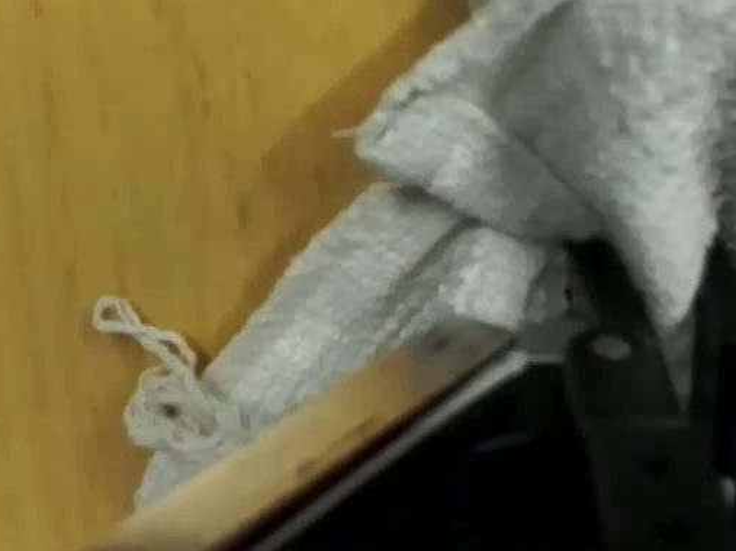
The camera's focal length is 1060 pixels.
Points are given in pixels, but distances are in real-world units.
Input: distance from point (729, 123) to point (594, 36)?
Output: 2.2 cm
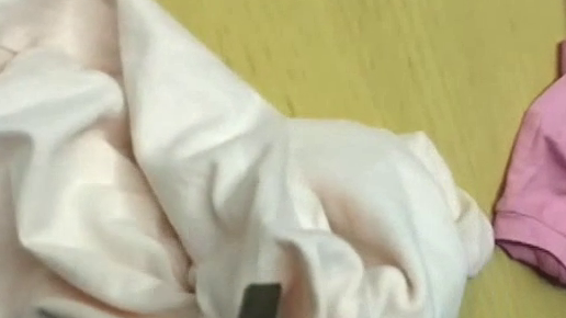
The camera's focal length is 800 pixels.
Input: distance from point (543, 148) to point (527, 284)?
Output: 7.4 cm
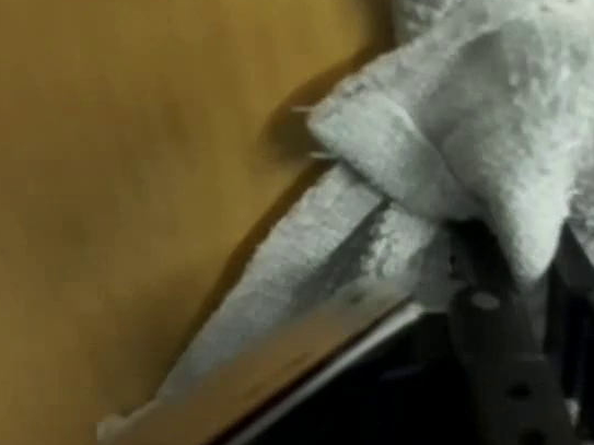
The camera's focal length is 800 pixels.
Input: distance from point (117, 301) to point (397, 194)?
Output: 6.5 cm
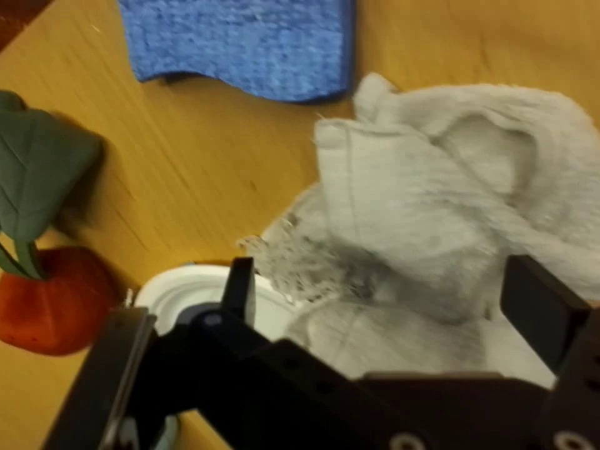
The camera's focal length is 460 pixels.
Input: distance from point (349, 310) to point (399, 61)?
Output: 12.6 cm
